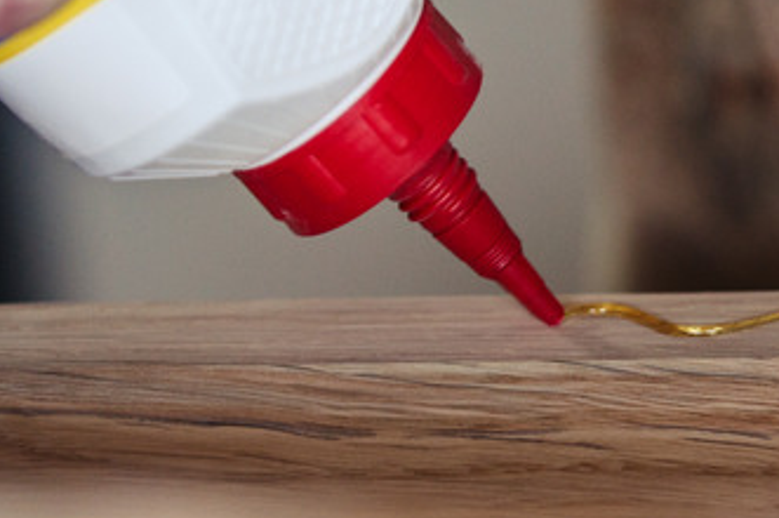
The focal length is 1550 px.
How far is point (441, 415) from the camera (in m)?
0.308
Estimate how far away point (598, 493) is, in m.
0.306
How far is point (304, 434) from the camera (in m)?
0.308
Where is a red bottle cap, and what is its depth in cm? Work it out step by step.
Location: (405, 165)
Edges: (340, 116), (563, 311)
Apparent size = √((563 - 340)² + (311 - 116)²) = 296 px
Physical size ≈ 5.0 cm
Distance from the camera = focal length · physical size / apparent size = 1550 · 5.0 / 296 = 26.2 cm
